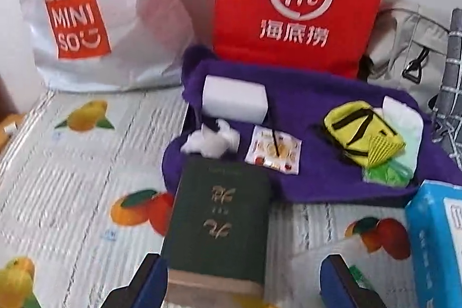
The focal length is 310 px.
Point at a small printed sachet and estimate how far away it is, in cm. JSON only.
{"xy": [274, 151], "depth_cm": 36.4}
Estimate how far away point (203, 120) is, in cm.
36.9
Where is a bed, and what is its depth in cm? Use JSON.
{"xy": [58, 184], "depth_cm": 31.2}
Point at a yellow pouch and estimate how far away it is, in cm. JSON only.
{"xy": [362, 131], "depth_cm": 35.5}
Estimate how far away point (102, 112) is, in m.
0.38
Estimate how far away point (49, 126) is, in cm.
36.0
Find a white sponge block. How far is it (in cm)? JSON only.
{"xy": [234, 96], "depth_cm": 37.5}
